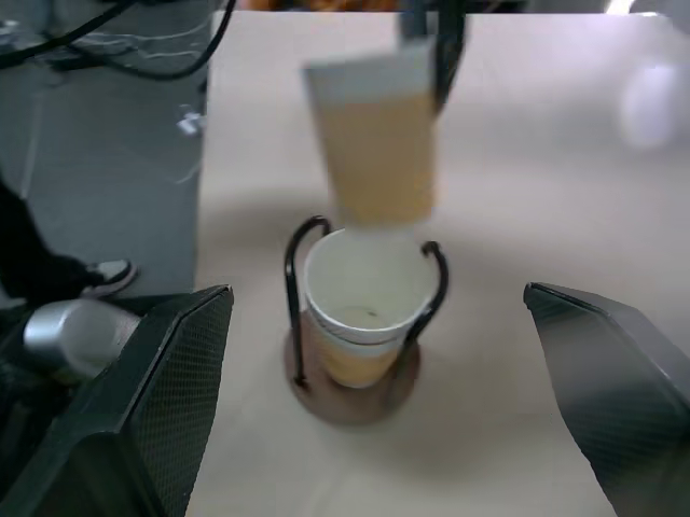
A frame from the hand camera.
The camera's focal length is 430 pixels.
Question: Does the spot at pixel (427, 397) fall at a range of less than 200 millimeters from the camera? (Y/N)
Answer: N

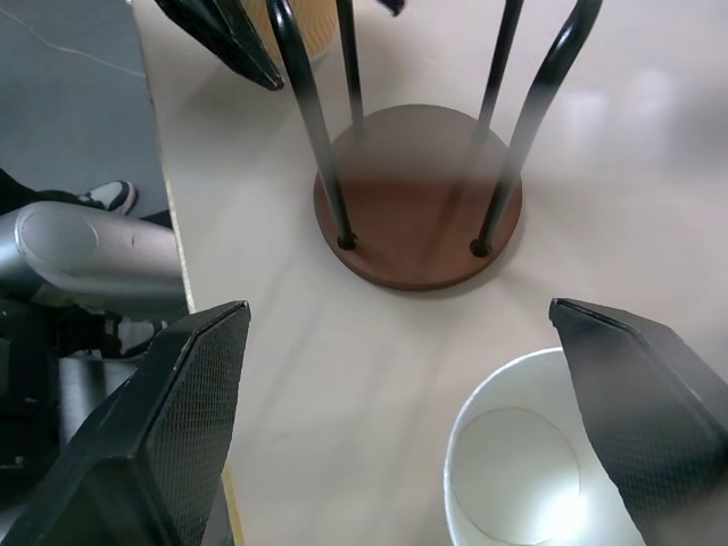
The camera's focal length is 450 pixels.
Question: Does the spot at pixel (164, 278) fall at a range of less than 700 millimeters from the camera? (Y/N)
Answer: Y

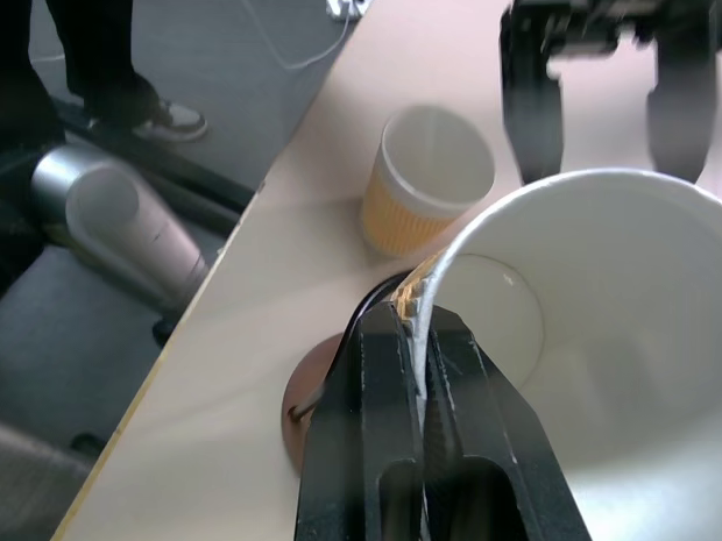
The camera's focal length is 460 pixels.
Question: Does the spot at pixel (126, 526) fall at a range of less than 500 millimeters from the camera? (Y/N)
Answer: Y

